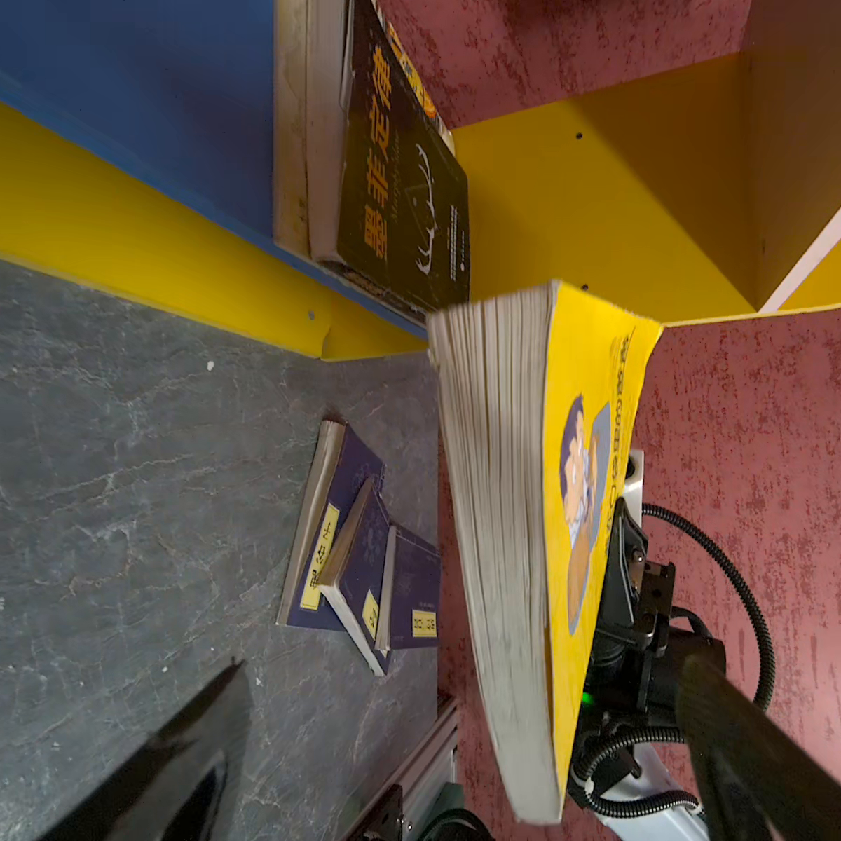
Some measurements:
The arm's lateral step to align the jaws with the yellow book is two centimetres to the right.
The arm's lateral step to align the jaws with the blue board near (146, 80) is eleven centimetres to the left.
The distance between the lens and the blue board is seventeen centimetres.
